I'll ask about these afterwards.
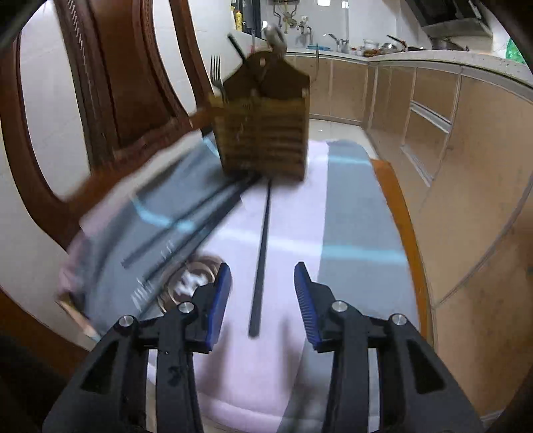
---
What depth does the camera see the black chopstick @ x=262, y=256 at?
Maybe 20.3 centimeters.
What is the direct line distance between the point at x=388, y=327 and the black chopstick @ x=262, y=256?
Best guess: 14.9 centimeters.
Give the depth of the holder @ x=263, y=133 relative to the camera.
Maybe 27.5 centimeters.
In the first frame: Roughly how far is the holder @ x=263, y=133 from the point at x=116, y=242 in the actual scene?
Estimated: 25.3 centimeters.
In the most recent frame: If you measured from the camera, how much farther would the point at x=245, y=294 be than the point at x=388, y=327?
I'd say 10.6 centimeters.
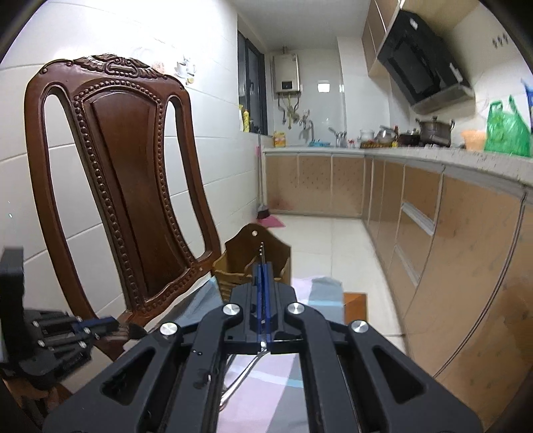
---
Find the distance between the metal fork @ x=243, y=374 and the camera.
Approximately 26.5 centimeters.
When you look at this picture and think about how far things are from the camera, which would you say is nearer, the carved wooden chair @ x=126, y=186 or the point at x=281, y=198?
The carved wooden chair @ x=126, y=186, I think.
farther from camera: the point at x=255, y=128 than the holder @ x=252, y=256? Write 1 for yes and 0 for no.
1
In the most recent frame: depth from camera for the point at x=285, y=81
227.0 centimeters, roughly.
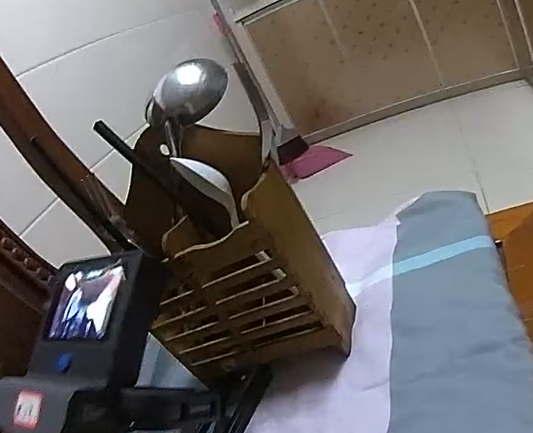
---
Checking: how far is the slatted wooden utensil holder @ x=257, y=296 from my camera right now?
Estimated at 31.2 centimeters.
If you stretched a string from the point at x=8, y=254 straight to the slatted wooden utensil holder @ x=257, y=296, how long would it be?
Somewhere around 23.8 centimeters.
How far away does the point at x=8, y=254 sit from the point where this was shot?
The depth is 37.7 centimeters.
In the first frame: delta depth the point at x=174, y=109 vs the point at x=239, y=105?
Looks like 5.1 centimeters.
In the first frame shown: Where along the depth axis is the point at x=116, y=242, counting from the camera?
Roughly 22.0 centimeters.
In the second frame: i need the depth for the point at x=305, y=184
Roughly 224.7 centimeters from the viewpoint.
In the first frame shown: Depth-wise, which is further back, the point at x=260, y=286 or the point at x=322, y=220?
The point at x=322, y=220.
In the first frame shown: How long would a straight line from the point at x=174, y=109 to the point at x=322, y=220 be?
Roughly 30.7 centimeters in a straight line.
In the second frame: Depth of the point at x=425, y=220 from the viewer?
I'd say 62.9 centimeters.
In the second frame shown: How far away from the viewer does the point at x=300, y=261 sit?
142.2 centimeters, roughly.
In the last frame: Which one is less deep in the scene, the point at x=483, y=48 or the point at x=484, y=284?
That's the point at x=484, y=284.
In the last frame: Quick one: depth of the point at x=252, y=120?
About 194.2 centimeters from the camera.
